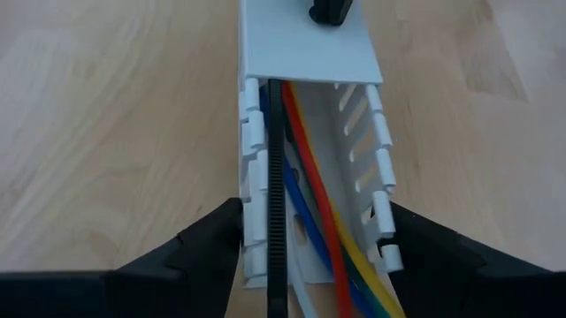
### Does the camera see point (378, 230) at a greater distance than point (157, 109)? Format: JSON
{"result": false}

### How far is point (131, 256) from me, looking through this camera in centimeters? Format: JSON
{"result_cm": 11.1}

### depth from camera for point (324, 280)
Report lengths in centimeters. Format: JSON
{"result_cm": 12.0}

